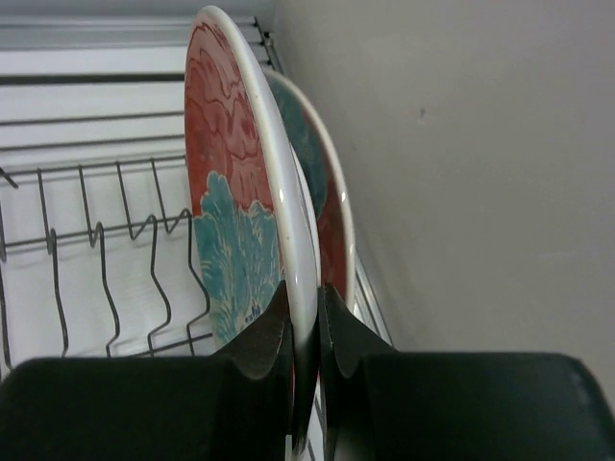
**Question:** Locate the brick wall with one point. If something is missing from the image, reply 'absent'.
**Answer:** absent

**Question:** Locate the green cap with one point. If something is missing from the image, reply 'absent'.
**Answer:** absent

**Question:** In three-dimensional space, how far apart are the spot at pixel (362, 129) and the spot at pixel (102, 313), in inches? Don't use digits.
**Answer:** Twelve inches.

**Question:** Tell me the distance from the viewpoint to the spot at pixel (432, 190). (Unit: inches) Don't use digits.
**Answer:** Thirteen inches.

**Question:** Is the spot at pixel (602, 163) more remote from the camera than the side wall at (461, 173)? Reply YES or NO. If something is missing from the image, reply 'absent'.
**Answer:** NO.

